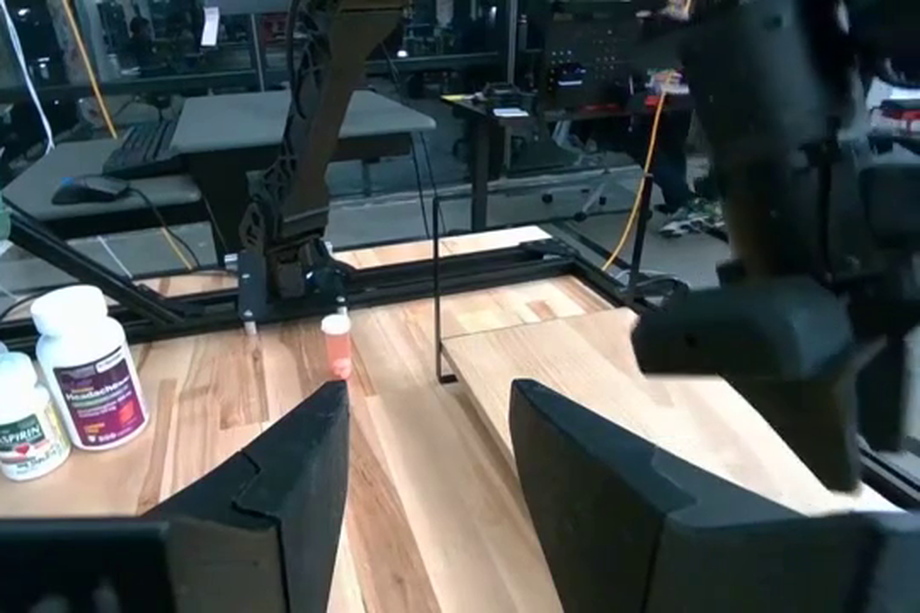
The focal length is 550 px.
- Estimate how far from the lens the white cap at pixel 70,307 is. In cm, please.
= 42.1
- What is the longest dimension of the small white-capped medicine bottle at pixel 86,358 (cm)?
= 13.7
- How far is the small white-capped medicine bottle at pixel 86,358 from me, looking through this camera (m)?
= 0.423
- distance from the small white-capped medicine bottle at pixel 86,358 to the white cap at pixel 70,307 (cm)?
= 4.1
